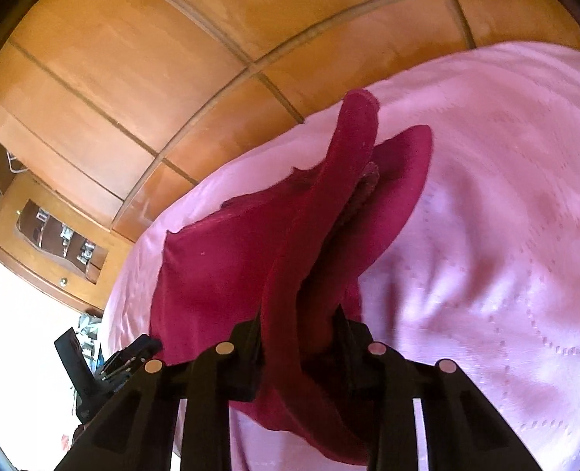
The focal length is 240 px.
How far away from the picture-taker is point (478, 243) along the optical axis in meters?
0.130

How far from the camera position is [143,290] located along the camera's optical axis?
1.890 feet

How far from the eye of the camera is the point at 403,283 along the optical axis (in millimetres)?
153

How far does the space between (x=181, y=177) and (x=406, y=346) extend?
0.667 metres

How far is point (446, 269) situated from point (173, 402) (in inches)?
6.71

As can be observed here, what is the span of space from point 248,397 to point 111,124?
71.5 centimetres

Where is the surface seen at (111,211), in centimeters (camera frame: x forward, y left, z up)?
(82.3, 77.0, 10.8)

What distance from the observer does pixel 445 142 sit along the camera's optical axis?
18.2 centimetres

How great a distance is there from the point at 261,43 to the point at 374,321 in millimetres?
421

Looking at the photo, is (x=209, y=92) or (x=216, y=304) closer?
(x=216, y=304)

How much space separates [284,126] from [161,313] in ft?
1.310

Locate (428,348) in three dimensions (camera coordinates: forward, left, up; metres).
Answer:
(0.119, -0.086, -0.069)

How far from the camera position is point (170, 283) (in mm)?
307

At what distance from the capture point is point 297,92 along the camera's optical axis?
1.232 ft

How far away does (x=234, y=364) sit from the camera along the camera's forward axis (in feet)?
0.248

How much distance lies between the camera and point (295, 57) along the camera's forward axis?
0.317 metres

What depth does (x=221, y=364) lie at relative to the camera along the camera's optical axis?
7.2 centimetres

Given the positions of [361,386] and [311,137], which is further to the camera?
[311,137]

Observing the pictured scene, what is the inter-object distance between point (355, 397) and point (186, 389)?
0.191 ft

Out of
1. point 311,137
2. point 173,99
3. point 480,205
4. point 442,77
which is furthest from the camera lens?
point 173,99

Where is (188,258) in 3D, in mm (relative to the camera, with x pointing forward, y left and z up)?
(306, 138, -30)

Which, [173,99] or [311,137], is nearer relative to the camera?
[311,137]

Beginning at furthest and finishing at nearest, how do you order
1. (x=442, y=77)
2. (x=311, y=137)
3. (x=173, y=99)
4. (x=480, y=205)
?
(x=173, y=99) > (x=311, y=137) > (x=442, y=77) > (x=480, y=205)
